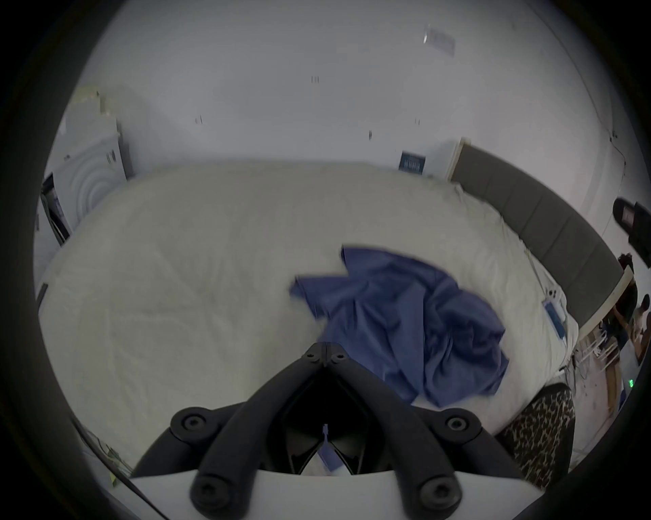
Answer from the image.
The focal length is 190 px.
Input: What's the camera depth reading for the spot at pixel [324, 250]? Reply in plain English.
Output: The spot at pixel [324, 250] is at a depth of 382 mm.
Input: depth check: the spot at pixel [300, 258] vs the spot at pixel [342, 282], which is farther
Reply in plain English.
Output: In terms of distance to the camera, between the spot at pixel [300, 258] and the spot at pixel [342, 282] the larger belongs to the spot at pixel [300, 258].
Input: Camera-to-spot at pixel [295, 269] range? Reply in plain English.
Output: The z-distance from the camera to the spot at pixel [295, 269] is 336 mm.
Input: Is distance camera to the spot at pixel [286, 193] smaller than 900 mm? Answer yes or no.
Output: yes
